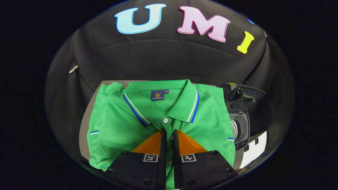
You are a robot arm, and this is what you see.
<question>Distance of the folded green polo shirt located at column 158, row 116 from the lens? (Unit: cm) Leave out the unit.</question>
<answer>16.6</answer>
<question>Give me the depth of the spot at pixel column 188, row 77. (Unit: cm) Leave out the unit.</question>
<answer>75.6</answer>
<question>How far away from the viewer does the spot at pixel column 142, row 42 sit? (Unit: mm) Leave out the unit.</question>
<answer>425</answer>
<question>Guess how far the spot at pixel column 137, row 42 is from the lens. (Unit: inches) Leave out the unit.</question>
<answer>16.6</answer>
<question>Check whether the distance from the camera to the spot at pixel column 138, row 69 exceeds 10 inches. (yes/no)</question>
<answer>Yes.</answer>
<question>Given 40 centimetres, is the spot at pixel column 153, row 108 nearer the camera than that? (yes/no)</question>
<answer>Yes.</answer>
